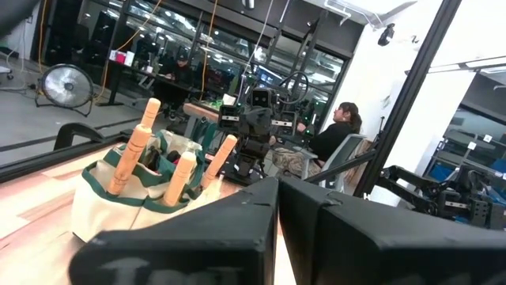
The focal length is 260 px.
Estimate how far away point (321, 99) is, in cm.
478.0
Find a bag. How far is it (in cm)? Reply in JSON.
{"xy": [130, 210], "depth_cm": 30.5}
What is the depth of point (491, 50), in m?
3.108
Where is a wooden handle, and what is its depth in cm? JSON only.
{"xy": [141, 134], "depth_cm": 29.0}
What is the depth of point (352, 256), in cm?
4.8
